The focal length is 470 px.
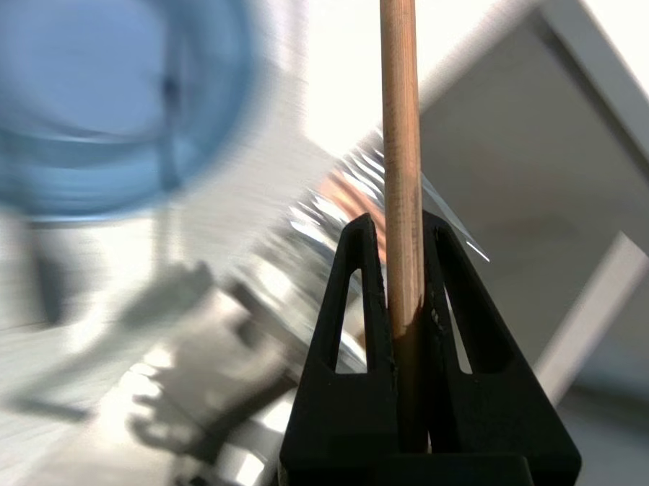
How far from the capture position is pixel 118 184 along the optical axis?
0.274 metres

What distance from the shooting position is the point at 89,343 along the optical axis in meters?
0.266

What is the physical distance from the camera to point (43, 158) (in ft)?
0.874

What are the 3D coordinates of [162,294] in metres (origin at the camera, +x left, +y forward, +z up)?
(0.094, 0.278, -0.030)

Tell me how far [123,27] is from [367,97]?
0.159 metres

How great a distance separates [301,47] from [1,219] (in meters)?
0.207

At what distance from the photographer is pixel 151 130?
0.924 feet

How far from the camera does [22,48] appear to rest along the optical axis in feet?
0.875

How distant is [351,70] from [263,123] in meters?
0.079

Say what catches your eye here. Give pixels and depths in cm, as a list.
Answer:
- light-blue bowl (73, 95): 27.4 cm

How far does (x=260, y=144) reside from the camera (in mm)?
305

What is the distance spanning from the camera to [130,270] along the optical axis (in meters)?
0.273

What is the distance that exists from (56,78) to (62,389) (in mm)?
172

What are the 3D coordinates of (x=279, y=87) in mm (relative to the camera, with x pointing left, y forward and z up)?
(30, 313, 103)

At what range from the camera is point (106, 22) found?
277 mm
